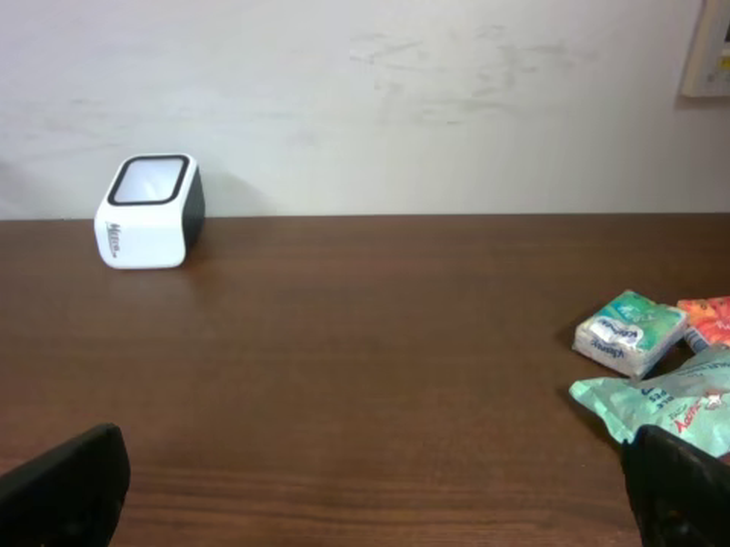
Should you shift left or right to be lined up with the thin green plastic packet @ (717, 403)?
Right
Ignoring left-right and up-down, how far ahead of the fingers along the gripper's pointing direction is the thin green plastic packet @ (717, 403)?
16.3 centimetres
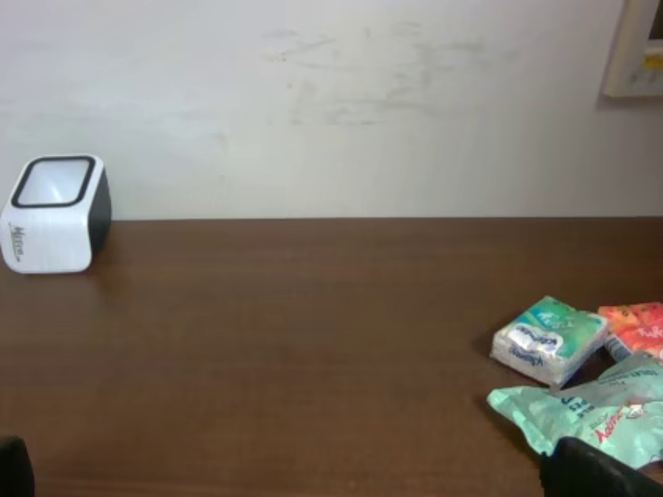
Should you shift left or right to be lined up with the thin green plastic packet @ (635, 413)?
Right
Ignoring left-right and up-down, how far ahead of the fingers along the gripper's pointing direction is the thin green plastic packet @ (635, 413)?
16.2 centimetres
